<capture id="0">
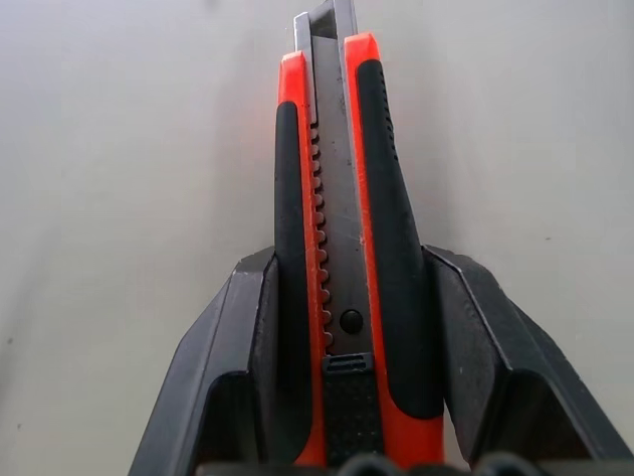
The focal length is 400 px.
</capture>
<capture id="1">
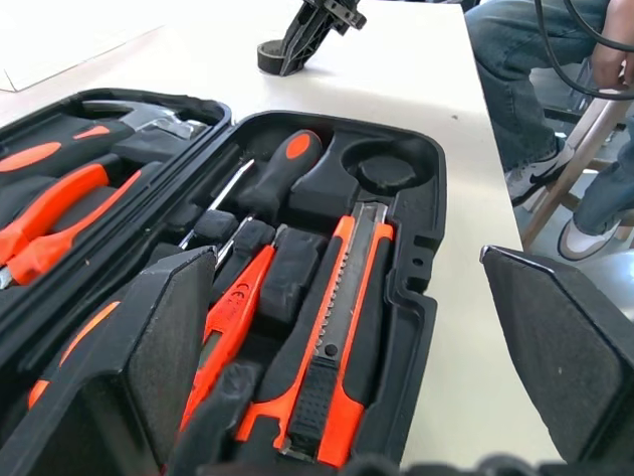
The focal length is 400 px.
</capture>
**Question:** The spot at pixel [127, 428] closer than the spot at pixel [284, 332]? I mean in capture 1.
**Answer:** Yes.

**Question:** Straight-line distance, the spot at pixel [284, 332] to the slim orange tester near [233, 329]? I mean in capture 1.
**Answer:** About 0.9 inches, straight-line.

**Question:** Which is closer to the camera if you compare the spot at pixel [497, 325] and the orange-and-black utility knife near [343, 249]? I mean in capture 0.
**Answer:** Pretty sure it's the spot at pixel [497, 325].

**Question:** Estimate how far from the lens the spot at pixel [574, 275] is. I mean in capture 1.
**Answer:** The depth is 2.9 inches.

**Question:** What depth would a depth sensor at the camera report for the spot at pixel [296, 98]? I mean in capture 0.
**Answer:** Roughly 4.0 inches.

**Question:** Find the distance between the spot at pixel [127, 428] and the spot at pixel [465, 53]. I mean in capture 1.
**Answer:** Approximately 20.7 inches.

